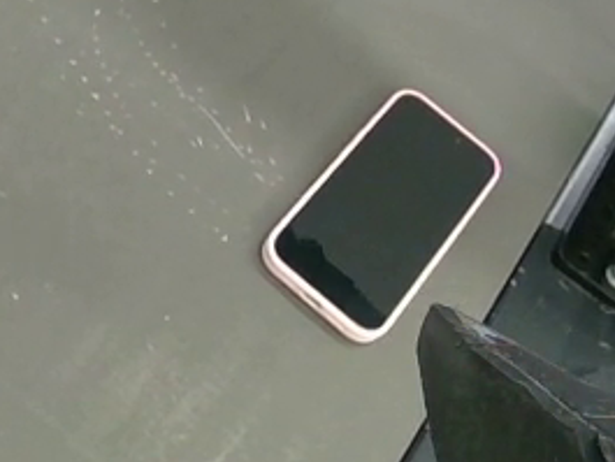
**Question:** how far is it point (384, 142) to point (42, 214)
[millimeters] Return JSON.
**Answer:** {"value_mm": 196}

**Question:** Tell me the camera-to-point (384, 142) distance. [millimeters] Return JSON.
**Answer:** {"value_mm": 519}

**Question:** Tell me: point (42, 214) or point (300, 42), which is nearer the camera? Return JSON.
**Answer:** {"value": "point (42, 214)"}

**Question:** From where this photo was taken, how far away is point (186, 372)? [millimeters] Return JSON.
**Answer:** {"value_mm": 428}

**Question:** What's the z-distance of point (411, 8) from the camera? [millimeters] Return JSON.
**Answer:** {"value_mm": 584}

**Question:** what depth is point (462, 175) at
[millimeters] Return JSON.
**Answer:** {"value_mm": 530}

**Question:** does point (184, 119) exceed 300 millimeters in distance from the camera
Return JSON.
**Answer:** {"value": true}

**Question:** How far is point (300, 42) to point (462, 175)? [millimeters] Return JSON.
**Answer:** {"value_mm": 120}

